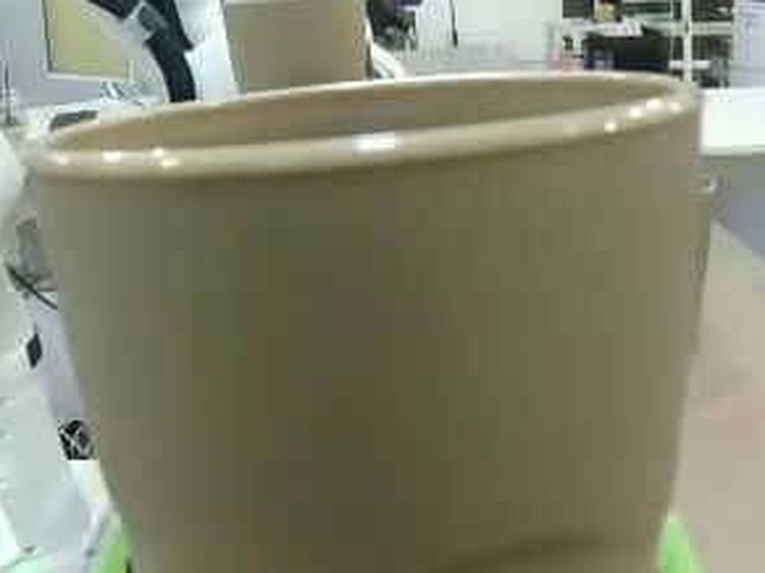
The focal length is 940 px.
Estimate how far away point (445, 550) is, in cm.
8.4
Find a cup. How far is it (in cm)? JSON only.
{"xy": [379, 319], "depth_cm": 7.6}
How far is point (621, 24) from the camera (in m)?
5.089
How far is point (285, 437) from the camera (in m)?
0.082
